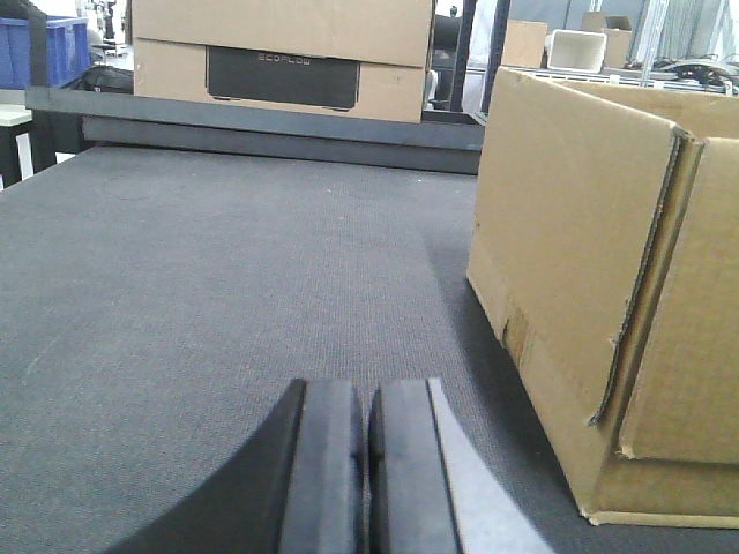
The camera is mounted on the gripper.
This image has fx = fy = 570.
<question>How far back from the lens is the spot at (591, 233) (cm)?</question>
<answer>Around 29.1 centimeters.</answer>
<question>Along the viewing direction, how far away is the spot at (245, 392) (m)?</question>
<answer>Around 0.367 meters.</answer>
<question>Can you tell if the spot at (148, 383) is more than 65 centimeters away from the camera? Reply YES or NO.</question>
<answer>NO.</answer>
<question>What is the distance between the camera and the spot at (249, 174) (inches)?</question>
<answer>Around 33.1 inches.</answer>
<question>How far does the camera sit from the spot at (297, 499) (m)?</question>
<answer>Around 0.070 meters.</answer>
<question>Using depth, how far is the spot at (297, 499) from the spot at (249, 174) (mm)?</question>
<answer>Around 799 millimeters.</answer>
